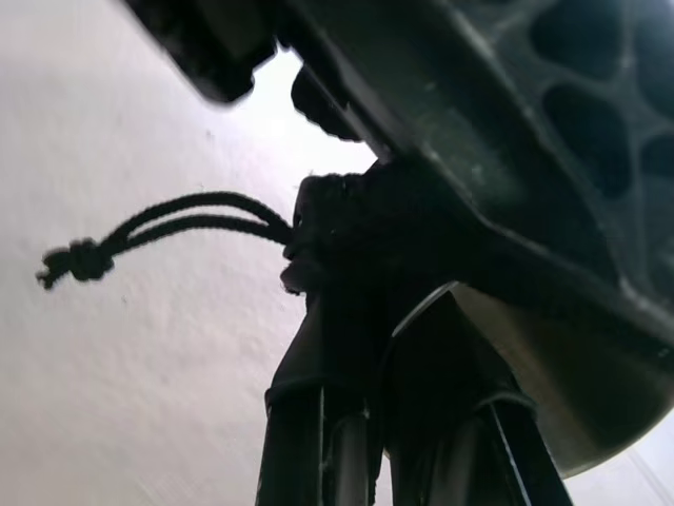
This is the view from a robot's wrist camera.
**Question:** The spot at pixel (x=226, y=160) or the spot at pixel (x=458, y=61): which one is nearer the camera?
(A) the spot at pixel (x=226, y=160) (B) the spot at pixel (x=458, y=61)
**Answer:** B

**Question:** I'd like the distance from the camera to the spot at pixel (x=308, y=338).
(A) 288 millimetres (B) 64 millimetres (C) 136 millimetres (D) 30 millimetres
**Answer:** B

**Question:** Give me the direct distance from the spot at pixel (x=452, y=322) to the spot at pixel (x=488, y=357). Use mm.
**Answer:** 7 millimetres

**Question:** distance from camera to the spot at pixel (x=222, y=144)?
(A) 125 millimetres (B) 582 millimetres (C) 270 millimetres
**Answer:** C

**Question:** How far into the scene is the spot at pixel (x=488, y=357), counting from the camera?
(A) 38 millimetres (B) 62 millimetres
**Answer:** B

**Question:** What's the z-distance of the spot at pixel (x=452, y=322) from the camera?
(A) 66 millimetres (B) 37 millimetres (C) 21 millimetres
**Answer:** A

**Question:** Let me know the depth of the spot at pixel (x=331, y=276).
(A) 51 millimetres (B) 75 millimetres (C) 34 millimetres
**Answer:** B

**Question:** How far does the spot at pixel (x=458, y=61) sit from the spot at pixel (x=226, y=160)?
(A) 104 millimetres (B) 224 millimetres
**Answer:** B

